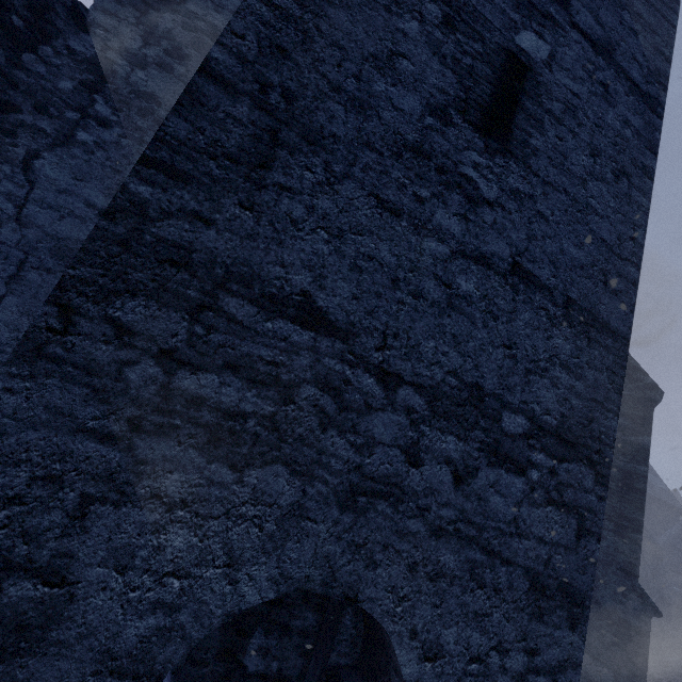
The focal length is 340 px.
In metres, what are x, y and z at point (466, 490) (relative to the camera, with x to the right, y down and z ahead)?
(0.73, 0.87, 1.97)

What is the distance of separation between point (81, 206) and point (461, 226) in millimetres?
3983

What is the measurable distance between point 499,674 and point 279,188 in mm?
2933

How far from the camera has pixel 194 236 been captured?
1.65m

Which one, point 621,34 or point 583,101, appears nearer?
point 583,101

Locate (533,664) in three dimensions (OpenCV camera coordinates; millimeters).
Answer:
(1117, 1877, 1979)

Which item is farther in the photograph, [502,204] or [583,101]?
[583,101]

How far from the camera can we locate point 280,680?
221 cm

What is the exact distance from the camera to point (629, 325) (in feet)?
8.70

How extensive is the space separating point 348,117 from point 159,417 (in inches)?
76.3

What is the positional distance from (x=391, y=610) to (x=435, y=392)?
114 cm

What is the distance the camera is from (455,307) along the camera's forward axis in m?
2.11

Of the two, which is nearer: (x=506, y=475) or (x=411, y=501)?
(x=411, y=501)

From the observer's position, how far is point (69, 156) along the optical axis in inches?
147

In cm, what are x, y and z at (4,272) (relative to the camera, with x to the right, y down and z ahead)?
(-337, -69, 342)

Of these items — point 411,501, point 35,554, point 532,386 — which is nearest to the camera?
point 35,554

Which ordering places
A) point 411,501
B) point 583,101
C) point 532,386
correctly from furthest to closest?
1. point 583,101
2. point 532,386
3. point 411,501

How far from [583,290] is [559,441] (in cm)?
113

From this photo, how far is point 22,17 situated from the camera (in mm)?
3570

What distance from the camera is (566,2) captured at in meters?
2.91

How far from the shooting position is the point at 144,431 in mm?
1475

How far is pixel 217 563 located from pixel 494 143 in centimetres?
302

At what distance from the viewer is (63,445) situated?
1.37 metres
